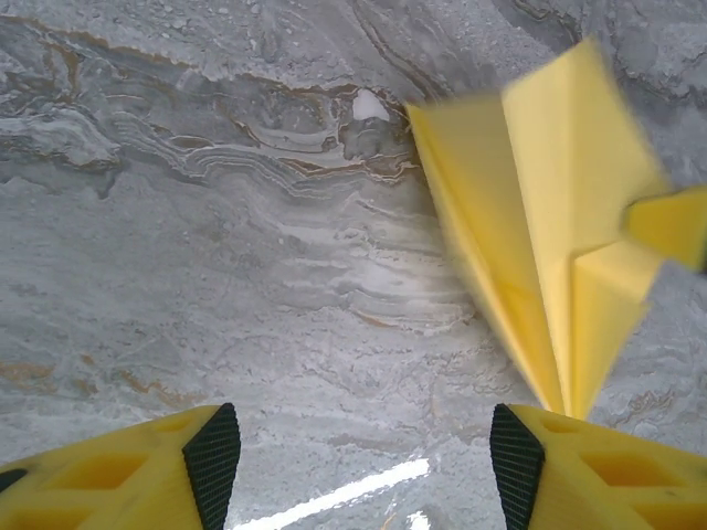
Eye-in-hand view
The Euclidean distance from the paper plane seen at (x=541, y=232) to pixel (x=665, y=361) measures 0.20 metres.
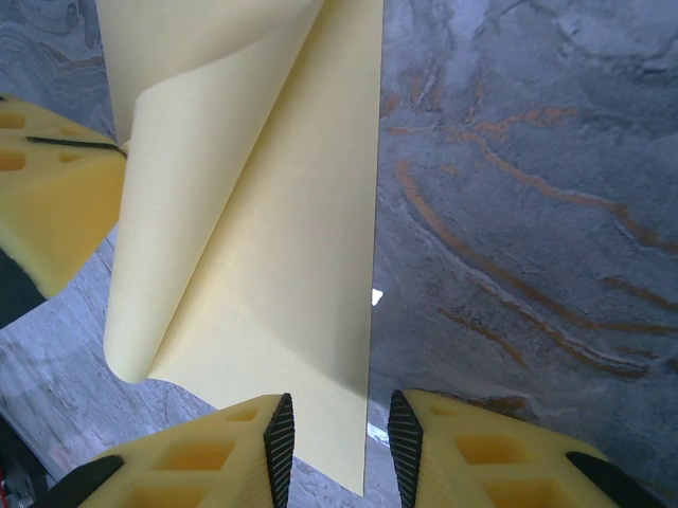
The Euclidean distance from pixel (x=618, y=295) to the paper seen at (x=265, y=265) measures 0.08 metres.
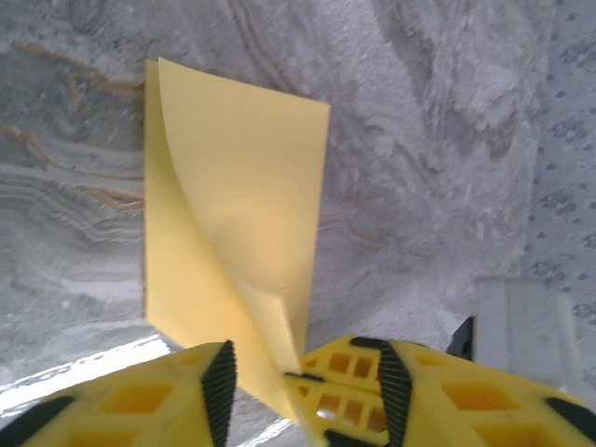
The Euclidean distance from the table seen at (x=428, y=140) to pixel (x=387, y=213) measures 0.08 metres.
